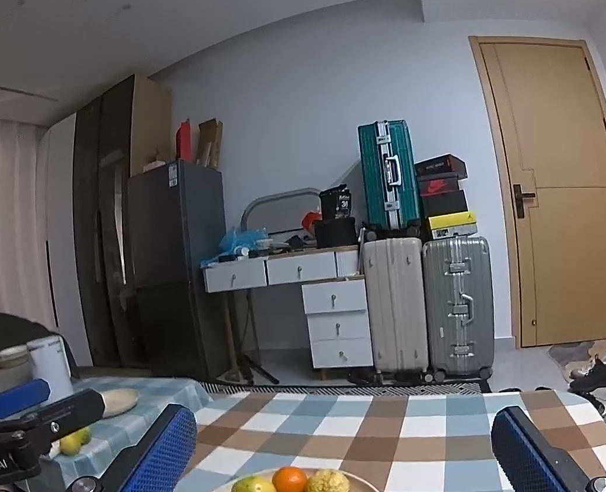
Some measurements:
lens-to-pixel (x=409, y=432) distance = 45 cm
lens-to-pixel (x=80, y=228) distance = 279 cm
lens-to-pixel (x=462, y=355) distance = 195 cm
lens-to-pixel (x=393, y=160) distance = 208 cm
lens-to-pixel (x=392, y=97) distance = 257 cm
